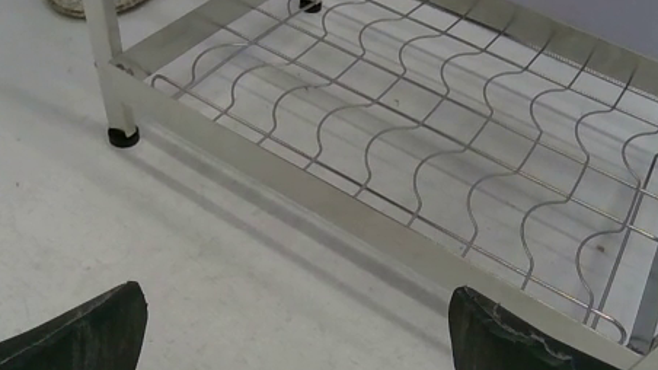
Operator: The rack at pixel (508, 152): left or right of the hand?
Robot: right
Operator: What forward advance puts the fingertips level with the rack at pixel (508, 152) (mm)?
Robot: 273
